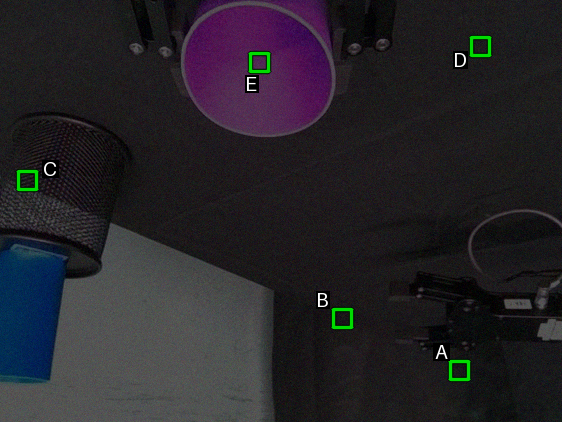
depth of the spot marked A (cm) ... 77
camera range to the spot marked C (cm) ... 27
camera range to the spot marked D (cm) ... 23
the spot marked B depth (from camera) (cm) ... 91
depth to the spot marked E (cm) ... 17
